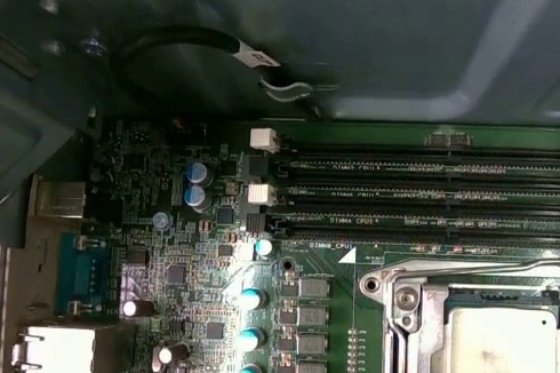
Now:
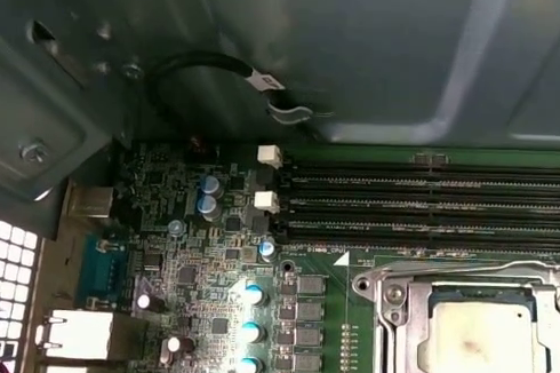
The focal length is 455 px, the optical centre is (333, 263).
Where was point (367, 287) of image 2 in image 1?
[376, 288]
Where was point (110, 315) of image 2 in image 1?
[92, 332]
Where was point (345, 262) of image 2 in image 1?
[352, 259]
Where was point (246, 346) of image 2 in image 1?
[244, 353]
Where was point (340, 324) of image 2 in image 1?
[346, 329]
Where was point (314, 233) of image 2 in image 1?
[317, 228]
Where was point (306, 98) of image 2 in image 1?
[306, 71]
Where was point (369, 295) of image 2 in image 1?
[378, 297]
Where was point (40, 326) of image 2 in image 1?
[15, 345]
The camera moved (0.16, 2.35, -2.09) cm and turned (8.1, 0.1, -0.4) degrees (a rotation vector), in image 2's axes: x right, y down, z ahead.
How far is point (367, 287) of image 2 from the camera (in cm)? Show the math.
Same point in image 1: (376, 288)
Lens distortion: small
With the camera's turn undone = (376, 288) rotated by (-8.1, -0.1, 0.4) degrees = (376, 354)
Parallax in y = 354 − 287 = 67 px
Pixels from centre = 354 − 263 = 91 px
Depth = (focal length × move down − pixels from centre × move ahead) / parallax = (455 × 2.35 − 91 × (-2.09)) / 67 = (1069.25 − (-190.19)) / 67 = 1259.44 / 67 = 18.8 cm
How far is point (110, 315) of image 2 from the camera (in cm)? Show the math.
Same point in image 1: (92, 332)
Lens distortion: small
With the camera's turn undone = (92, 332) rotated by (-8.1, -0.1, 0.4) degrees = (83, 398)
Parallax in y = 398 − 315 = 83 px
Pixels from centre = 398 − 263 = 135 px
Depth = (focal length × move down − pixels from centre × move ahead) / parallax = (455 × 2.35 − 135 × (-2.09)) / 83 = (1069.25 − (-282.15)) / 83 = 1351.4 / 83 = 16.3 cm
